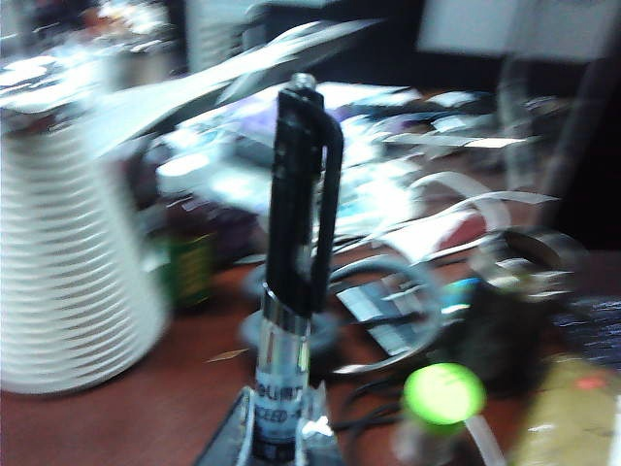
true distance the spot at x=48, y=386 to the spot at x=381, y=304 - 13 inches
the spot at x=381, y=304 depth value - 20 inches
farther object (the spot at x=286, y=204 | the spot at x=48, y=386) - the spot at x=48, y=386
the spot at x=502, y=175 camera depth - 36 inches
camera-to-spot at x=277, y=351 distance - 3 inches
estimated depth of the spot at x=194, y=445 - 15 inches
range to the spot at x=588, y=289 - 19 inches
